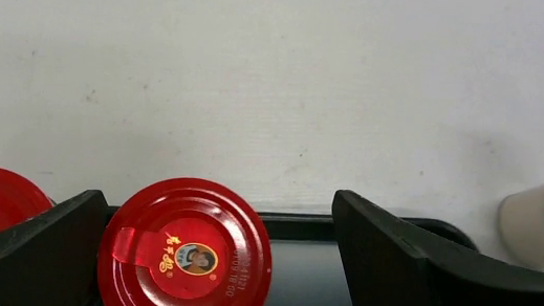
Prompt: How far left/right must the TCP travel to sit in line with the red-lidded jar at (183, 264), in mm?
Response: Left by 13 mm

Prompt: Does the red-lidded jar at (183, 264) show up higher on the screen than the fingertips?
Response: No

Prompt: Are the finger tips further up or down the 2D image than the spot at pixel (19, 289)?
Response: Up

